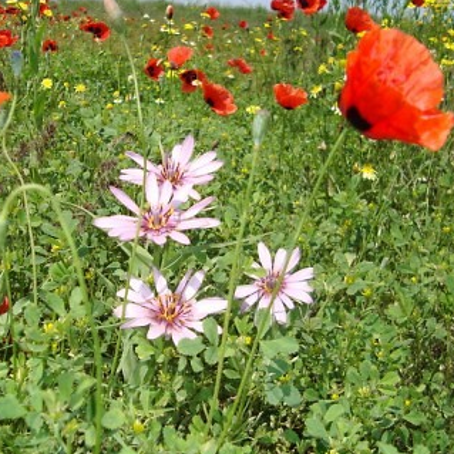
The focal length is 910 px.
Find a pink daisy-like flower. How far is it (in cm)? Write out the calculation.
Pixel: (155, 215)
Opposite edges: (93, 221), (215, 218)
Apparent span = √((215 - 93)² + (221 - 218)²) = 122 px
True span ≈ 5.6 cm
Distance from the camera = focal length × true span / apparent span = 910 × 5.6 / 122 = 41.8 cm
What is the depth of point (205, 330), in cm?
38.9
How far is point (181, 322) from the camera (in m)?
0.40
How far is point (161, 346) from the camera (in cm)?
40.8
